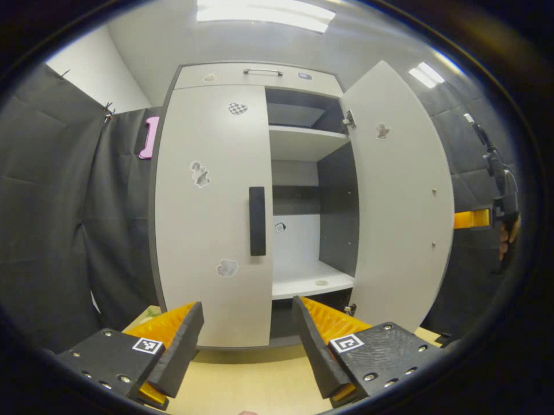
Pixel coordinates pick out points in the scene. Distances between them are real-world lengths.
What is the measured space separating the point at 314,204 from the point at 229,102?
21.00 inches

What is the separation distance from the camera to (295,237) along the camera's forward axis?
2.397 ft

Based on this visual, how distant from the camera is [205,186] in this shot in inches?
14.29

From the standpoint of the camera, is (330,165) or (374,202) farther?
(330,165)

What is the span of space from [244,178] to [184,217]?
0.160m

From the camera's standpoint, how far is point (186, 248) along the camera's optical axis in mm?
348

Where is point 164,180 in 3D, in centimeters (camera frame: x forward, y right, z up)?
(34.2, -24.2, 7.0)

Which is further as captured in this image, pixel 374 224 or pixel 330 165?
pixel 330 165

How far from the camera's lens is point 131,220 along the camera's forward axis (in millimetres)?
740

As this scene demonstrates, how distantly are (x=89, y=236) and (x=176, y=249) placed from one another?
2.626 ft

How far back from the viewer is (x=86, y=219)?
1.897 ft

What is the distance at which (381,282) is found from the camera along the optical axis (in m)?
0.363

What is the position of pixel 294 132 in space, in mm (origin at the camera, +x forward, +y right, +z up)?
(448, 51, 221)

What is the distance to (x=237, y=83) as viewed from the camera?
404 millimetres

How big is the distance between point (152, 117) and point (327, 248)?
1281 mm

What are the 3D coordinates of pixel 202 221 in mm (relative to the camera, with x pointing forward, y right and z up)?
(358, -154, -32)

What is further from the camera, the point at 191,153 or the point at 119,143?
the point at 119,143

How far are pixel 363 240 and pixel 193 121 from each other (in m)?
0.550

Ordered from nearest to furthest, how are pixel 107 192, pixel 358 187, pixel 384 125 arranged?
pixel 384 125, pixel 358 187, pixel 107 192

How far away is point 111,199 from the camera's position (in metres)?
0.689

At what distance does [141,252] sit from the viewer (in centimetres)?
74.9

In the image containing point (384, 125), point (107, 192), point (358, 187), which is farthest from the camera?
point (107, 192)

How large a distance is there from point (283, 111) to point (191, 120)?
1.132ft
